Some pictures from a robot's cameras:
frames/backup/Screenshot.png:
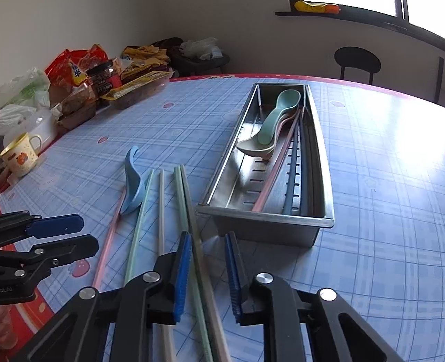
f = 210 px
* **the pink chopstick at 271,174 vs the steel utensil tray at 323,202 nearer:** the steel utensil tray
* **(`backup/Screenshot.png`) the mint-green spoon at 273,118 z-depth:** 24.8 cm
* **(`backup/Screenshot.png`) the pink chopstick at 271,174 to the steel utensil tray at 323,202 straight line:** 8.6 cm
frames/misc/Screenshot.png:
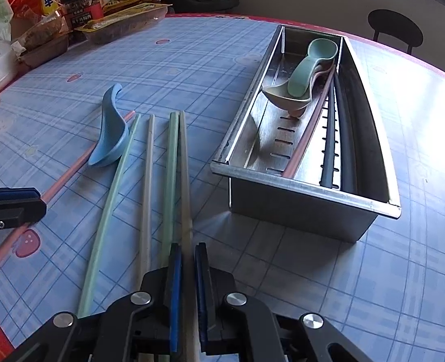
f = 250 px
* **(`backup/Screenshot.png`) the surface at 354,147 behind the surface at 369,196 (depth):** 6.0 cm
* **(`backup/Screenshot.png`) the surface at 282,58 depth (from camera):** 105.1 cm
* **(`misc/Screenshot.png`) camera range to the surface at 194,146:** 19.1 cm
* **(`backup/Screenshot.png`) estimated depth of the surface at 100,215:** 21.9 cm
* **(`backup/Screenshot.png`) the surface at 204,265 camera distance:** 16.0 cm
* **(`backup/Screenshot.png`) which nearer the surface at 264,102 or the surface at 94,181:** the surface at 94,181
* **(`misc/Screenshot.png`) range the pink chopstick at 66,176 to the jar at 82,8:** 52.5 cm
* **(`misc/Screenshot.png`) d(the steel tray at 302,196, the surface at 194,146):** 10.1 cm
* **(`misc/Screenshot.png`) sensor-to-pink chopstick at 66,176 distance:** 17.5 cm
